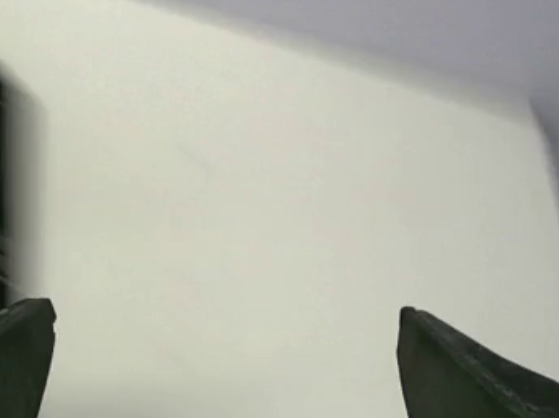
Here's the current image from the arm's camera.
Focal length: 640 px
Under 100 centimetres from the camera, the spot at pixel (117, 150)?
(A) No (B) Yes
B
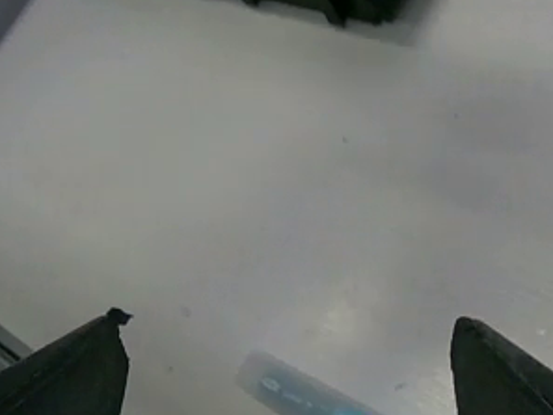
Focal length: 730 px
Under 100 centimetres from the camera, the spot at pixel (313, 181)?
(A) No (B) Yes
B
